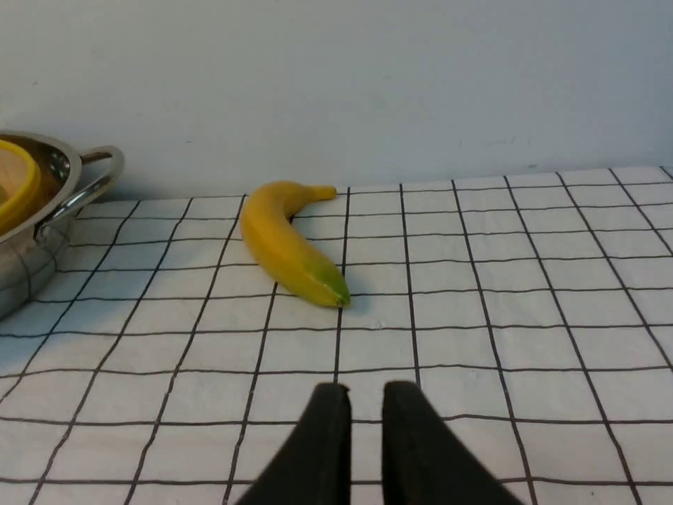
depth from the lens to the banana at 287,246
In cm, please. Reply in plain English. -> About 45.8 centimetres from the camera.
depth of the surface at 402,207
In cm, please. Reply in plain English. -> About 56.3 centimetres from the camera.
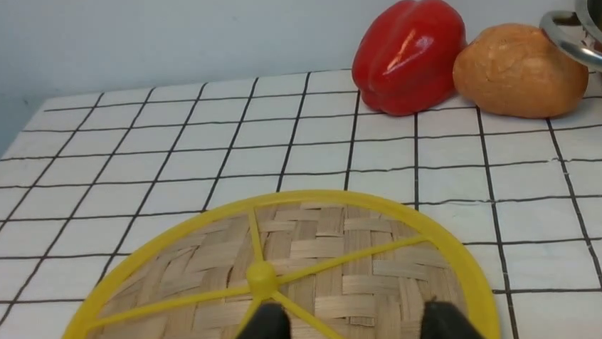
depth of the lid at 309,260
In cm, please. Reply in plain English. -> About 33.0 centimetres from the camera.
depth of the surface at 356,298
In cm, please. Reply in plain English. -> About 30.2 centimetres from the camera.
